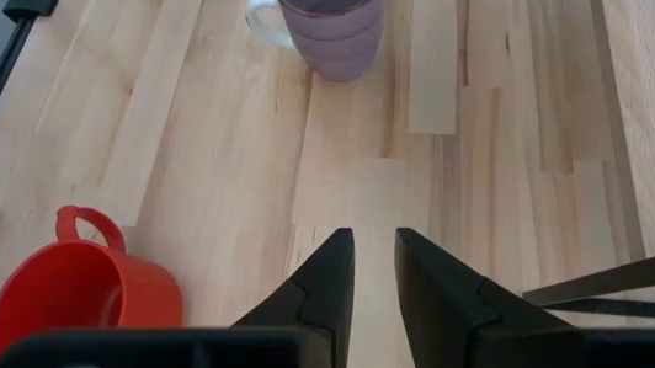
Horizontally, is the gripper to the left or right of the handle at (69, 213) in the frame?
Right.
Is the claw left of the red cup at (80, 284)?
Nope.
To drag the handle at (69, 213) across to the red cup at (80, 284), does it go up or down in the image?
Down.
